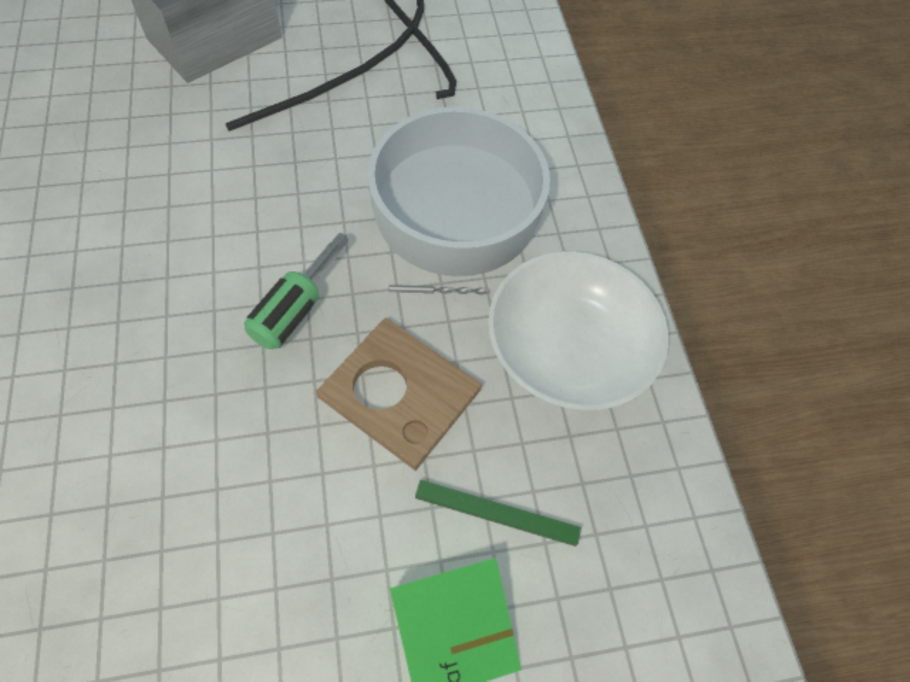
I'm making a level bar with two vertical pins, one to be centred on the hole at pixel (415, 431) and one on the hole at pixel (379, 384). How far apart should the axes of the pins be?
0.038 metres
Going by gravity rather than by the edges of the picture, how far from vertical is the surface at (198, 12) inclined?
0°
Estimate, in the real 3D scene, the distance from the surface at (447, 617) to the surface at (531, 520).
0.072 metres
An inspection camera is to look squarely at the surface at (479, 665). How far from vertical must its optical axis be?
27°
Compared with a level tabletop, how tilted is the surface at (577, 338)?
0°
